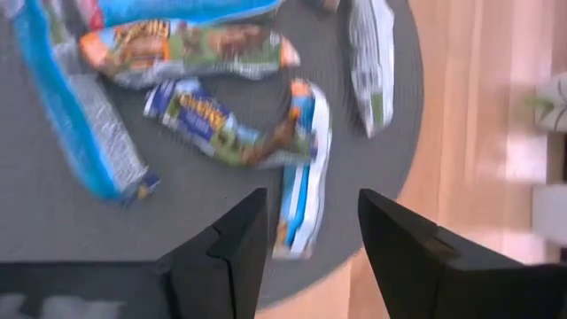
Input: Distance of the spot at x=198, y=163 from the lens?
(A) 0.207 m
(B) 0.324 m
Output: A
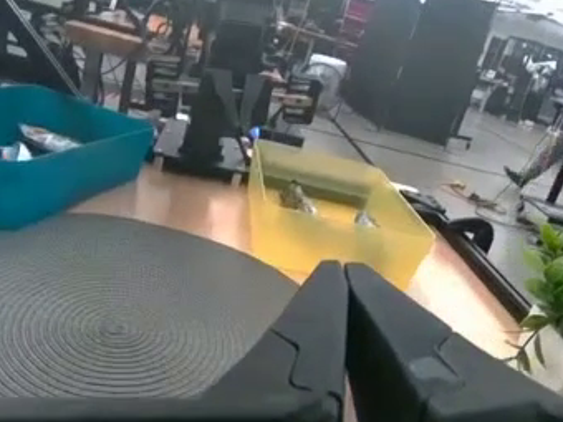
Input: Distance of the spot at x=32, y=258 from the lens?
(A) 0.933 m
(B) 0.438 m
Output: B
